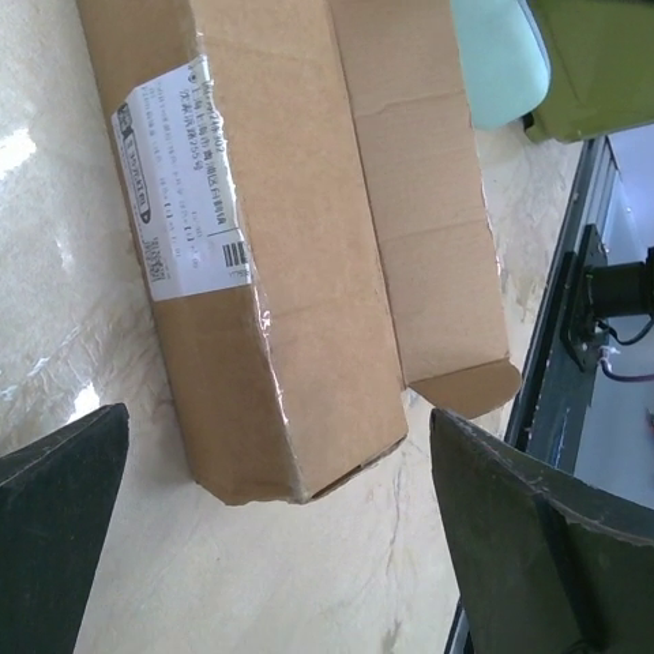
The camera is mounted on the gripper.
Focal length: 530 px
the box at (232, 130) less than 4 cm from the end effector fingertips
No.
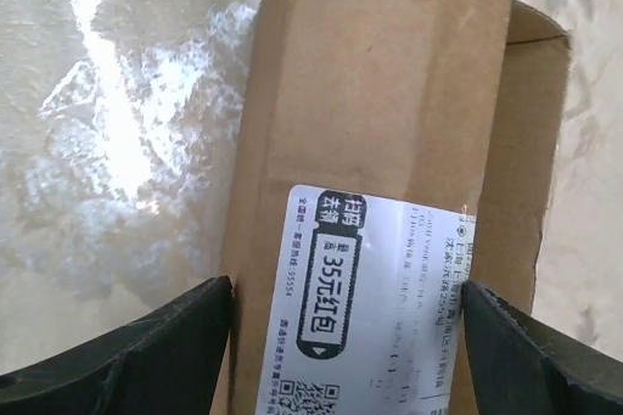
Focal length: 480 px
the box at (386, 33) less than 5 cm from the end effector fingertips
No.
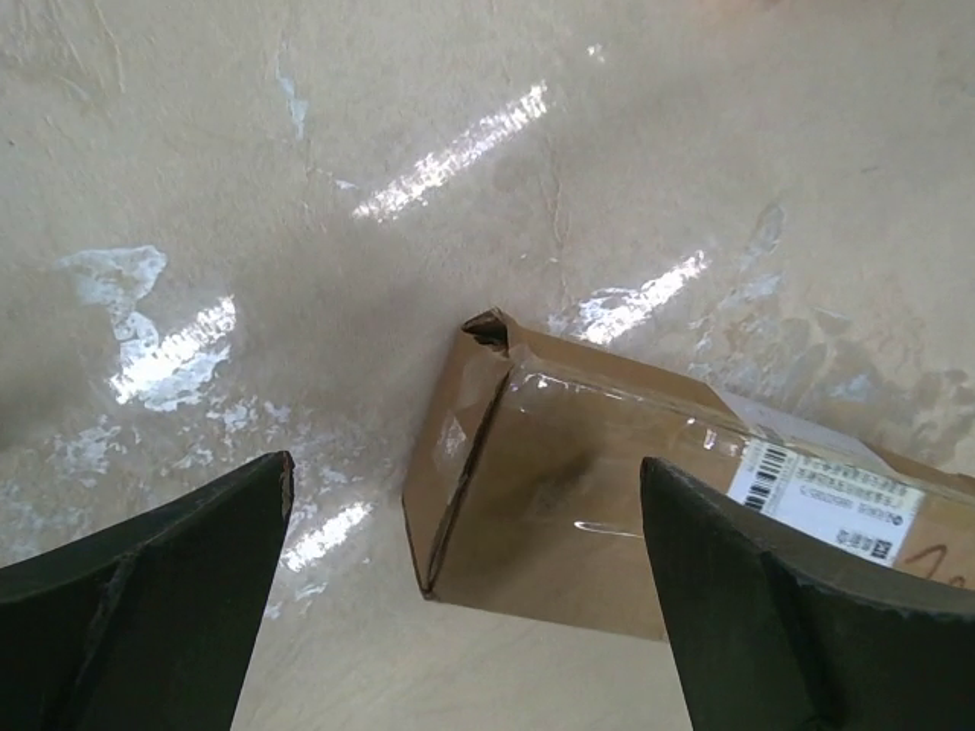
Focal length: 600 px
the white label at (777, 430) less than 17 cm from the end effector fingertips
Yes.
